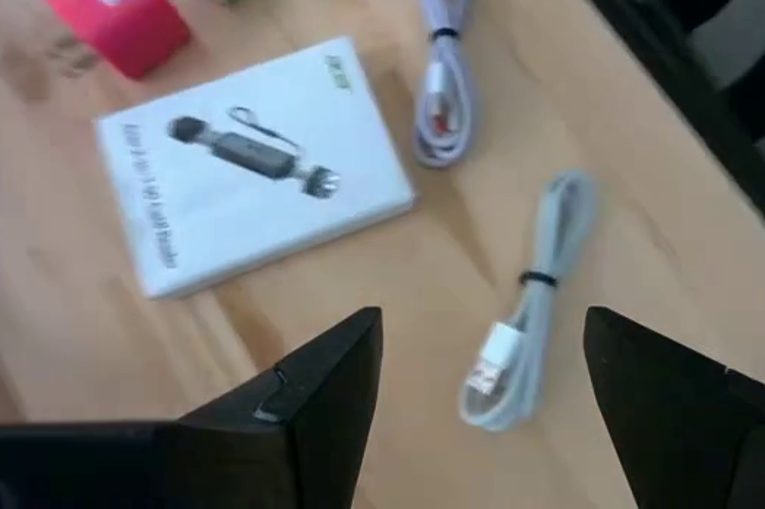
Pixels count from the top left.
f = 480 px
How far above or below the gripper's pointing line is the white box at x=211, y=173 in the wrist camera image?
That's 0.7 inches up, gripper frame.
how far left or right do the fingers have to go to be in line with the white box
Roughly 4.5 inches to the left.
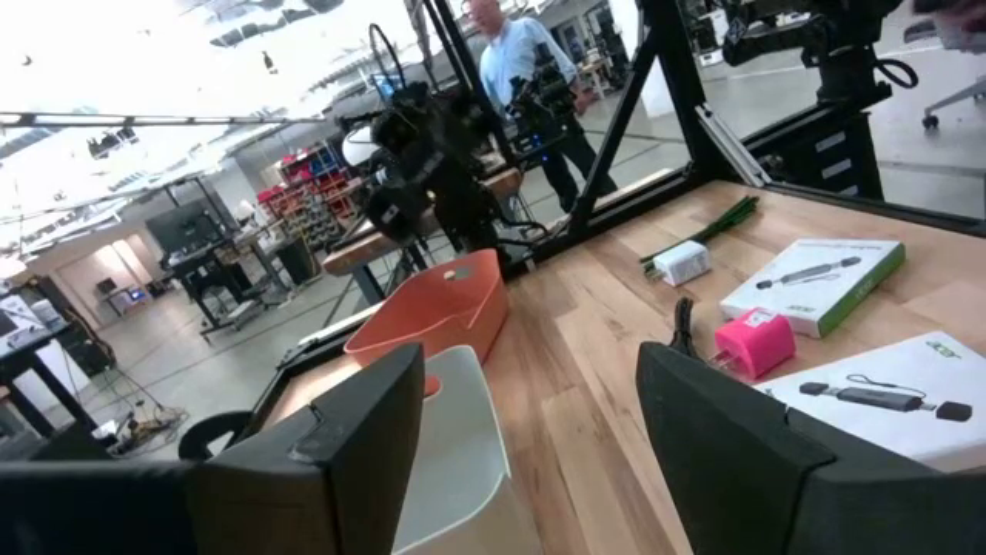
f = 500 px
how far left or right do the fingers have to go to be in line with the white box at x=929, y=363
Roughly 9.3 inches to the right.
